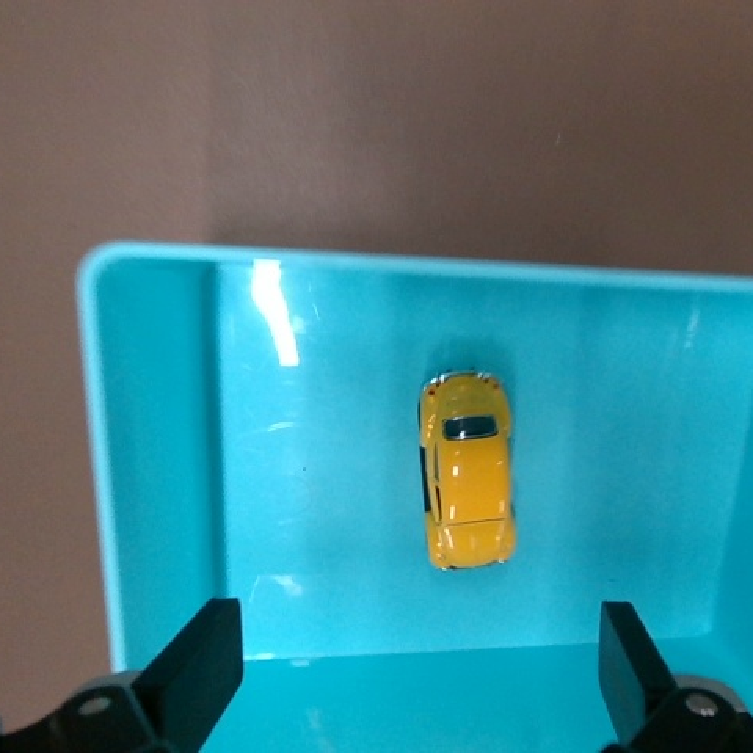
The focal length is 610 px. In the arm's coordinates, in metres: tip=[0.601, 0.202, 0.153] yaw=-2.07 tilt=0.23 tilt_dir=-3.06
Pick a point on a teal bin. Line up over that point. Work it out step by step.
Teal bin: at (716, 446)
Spot straight below the gripper: (402, 419)
Error right in the image ≈ 0.180 m
Error up in the image ≈ -0.029 m
Image right, in the arm's axes = (cos(yaw), sin(yaw)) = (cos(-2.07), sin(-2.07)) = (-0.479, -0.878)
Image up, in the arm's axes = (-sin(yaw), cos(yaw)) = (0.878, -0.479)
Move = error right × image right + error up × image up = 0.180 × (-0.479, -0.878) + (-0.029) × (0.878, -0.479) = (-0.112, -0.144) m
Goal = tip + move = (0.601, 0.202) + (-0.112, -0.144) = (0.489, 0.058) m
Length of the move = √((-0.112)² + (-0.144)²) = 0.182 m
Lined up before the move (within 0.02 m)? 0.182 ≥ 0.02, so no
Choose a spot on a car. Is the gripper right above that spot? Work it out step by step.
Car: at (465, 416)
Spot straight below the gripper: (402, 419)
Error right in the image ≈ 0.027 m
Error up in the image ≈ 0.013 m
Image right, in the arm's axes = (cos(yaw), sin(yaw)) = (cos(-2.07), sin(-2.07)) = (-0.479, -0.878)
Image up, in the arm's axes = (-sin(yaw), cos(yaw)) = (0.878, -0.479)
Move = error right × image right + error up × image up = 0.027 × (-0.479, -0.878) + 0.013 × (0.878, -0.479) = (-0.002, -0.030) m
Goal = tip + move = (0.601, 0.202) + (-0.002, -0.030) = (0.599, 0.172) m
Length of the move = √((-0.002)² + (-0.030)²) = 0.030 m
Lined up (within 0.02 m)? 0.030 ≥ 0.02, so no
